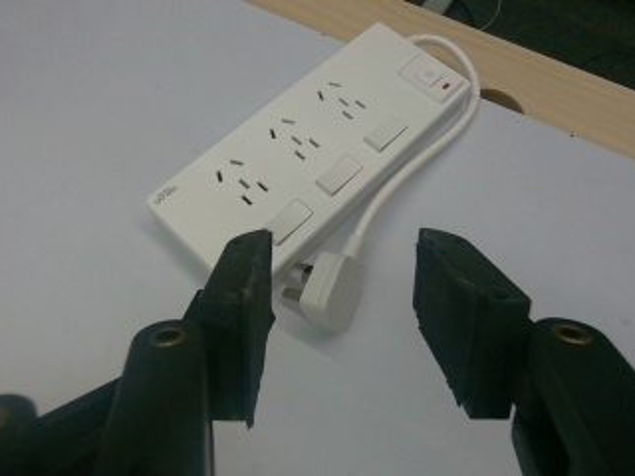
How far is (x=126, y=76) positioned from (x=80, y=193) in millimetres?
100

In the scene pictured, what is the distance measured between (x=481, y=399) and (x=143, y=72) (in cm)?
32.4

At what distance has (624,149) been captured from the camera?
322mm

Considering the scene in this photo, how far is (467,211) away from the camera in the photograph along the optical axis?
28.0 centimetres

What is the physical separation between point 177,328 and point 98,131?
0.884ft

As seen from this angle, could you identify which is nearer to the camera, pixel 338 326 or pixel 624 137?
pixel 338 326

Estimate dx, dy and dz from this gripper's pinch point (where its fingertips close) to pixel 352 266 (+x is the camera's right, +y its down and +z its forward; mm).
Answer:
(12, 9, 119)

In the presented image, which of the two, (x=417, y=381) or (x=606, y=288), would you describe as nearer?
(x=417, y=381)

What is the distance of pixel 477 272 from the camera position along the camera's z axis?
0.080 meters

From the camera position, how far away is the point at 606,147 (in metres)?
0.322

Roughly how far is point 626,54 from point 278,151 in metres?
1.335

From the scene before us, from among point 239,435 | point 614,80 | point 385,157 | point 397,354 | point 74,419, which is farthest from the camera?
point 614,80

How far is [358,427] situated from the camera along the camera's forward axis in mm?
225

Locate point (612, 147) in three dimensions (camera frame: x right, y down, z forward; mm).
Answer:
(218, -67, 322)

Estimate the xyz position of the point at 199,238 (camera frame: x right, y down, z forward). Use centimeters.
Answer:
(-6.5, 0.1, 23.7)

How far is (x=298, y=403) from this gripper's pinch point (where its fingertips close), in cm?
14.2

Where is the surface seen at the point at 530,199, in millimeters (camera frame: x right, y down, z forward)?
(140, -25, 285)

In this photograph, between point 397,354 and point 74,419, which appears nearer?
point 74,419

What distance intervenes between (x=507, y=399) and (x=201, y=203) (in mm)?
204

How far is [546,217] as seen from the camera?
0.281 m

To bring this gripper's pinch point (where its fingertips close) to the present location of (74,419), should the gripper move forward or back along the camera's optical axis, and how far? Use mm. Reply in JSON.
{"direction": "back", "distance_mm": 52}

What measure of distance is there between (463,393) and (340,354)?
0.551 ft

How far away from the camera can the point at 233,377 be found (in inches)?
2.91

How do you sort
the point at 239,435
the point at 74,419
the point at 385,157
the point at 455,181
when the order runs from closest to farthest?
the point at 74,419 < the point at 239,435 < the point at 385,157 < the point at 455,181

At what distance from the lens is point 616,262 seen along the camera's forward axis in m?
0.270

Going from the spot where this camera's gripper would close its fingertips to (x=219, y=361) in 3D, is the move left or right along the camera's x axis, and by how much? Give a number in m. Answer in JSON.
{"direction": "left", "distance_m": 0.023}

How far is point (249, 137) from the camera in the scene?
26.5cm
